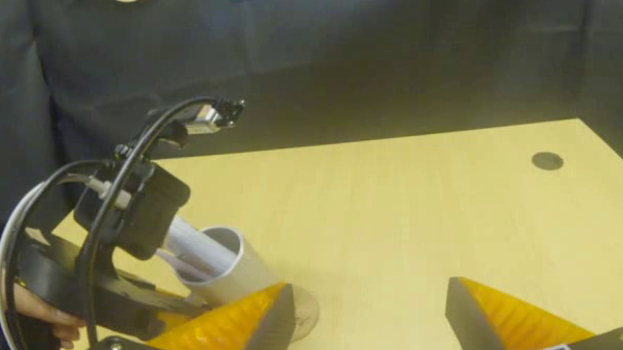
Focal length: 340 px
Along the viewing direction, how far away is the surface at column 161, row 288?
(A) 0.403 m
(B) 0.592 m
A
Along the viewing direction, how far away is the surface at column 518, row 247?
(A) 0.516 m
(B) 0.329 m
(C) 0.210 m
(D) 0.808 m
B
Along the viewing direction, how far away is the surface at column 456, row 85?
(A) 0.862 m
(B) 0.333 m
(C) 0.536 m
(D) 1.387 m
C
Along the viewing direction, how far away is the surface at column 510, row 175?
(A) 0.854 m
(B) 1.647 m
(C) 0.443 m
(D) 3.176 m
C
